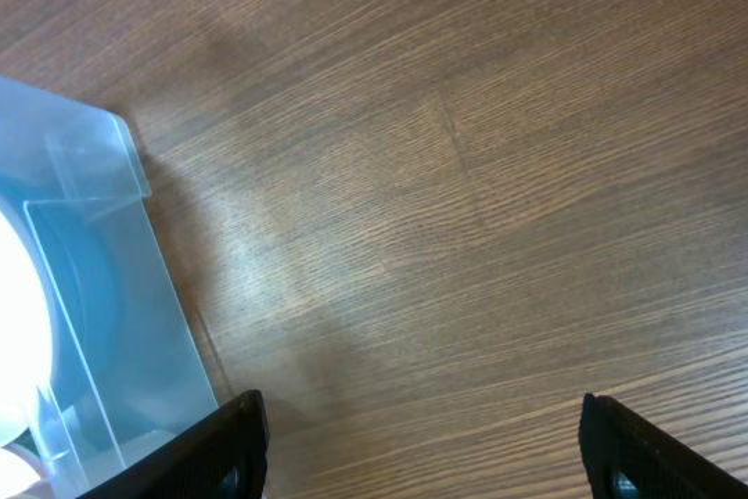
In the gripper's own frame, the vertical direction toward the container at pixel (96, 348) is down.
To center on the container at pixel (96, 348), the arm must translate left.
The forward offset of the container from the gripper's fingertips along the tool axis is 132 mm.
